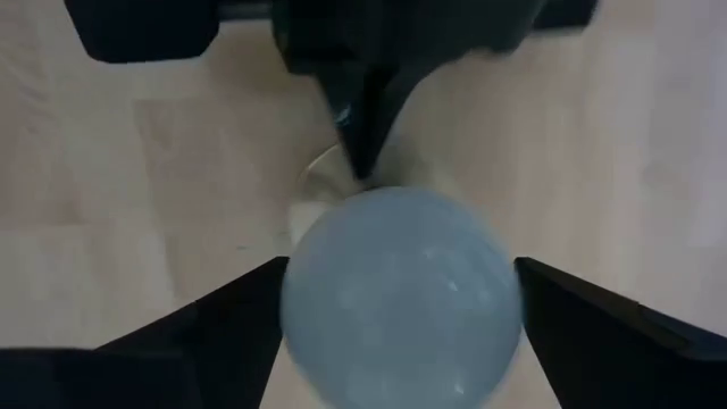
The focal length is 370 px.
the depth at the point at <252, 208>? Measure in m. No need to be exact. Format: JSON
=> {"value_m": 0.22}
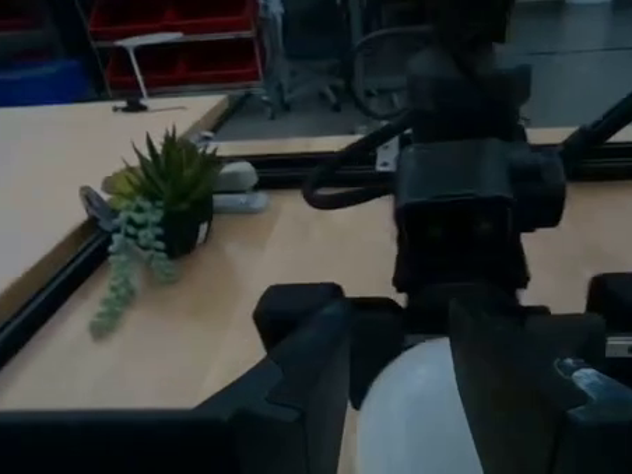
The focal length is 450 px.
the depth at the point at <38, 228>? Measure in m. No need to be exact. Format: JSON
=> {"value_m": 0.55}
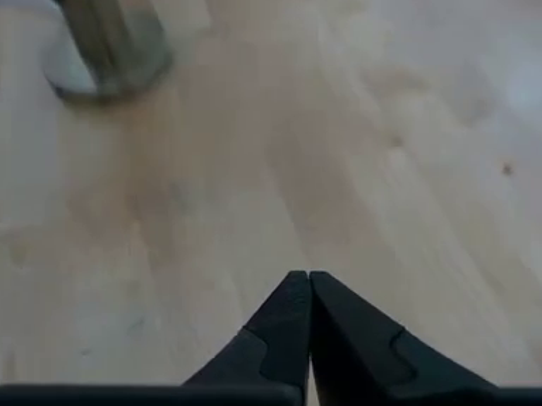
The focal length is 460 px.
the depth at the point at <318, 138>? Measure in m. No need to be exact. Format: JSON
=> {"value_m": 0.31}
